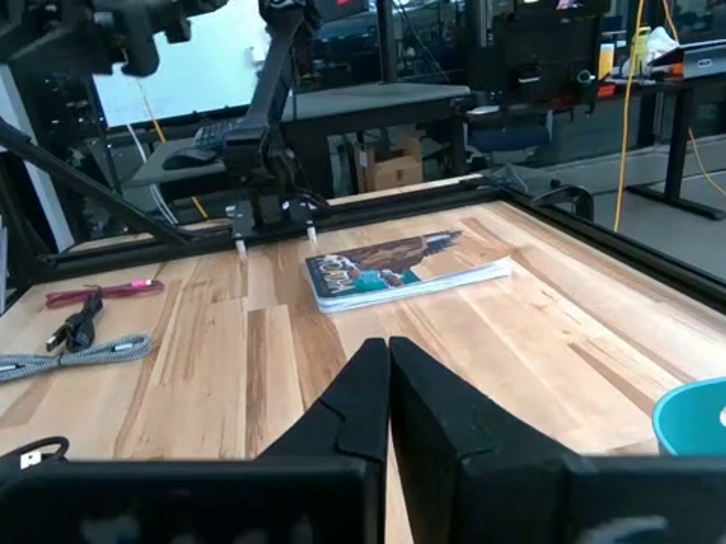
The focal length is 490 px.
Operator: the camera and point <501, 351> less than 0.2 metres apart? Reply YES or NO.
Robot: NO
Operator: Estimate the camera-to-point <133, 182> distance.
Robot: Close to 1.0 metres.
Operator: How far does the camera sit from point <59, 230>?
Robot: Looks like 3.3 metres.
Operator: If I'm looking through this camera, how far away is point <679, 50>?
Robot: It's roughly 2.4 metres from the lens.
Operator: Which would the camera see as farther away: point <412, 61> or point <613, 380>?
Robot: Point <412, 61> is further away.
